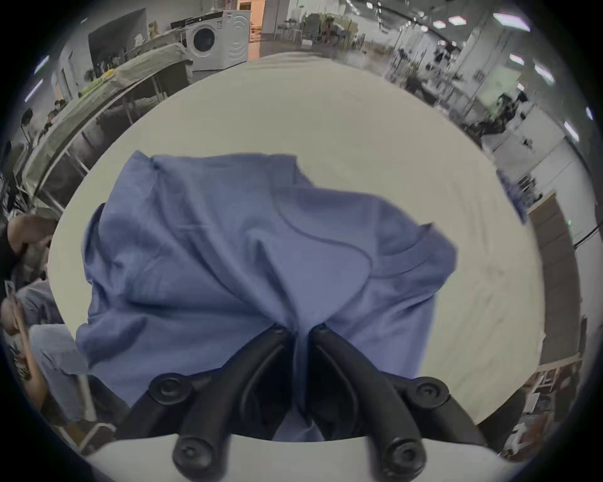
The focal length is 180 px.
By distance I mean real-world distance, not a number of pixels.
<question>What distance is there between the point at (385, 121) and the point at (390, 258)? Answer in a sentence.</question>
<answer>The distance separating the point at (385, 121) and the point at (390, 258) is roughly 324 millimetres.</answer>
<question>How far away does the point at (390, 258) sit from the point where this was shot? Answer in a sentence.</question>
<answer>The distance between the lens and the point at (390, 258) is 147 millimetres.</answer>
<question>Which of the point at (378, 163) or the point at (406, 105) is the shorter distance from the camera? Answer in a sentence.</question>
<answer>Of the point at (378, 163) and the point at (406, 105), the shallower in depth is the point at (378, 163).</answer>
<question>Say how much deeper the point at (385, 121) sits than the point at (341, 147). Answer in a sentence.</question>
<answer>Depth-wise, the point at (385, 121) exceeds the point at (341, 147) by 80 millimetres.</answer>
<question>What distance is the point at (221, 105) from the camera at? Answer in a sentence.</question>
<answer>The point at (221, 105) lies at roughly 216 millimetres from the camera.</answer>
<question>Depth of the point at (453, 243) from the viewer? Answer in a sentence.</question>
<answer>The point at (453, 243) sits 199 millimetres from the camera.</answer>
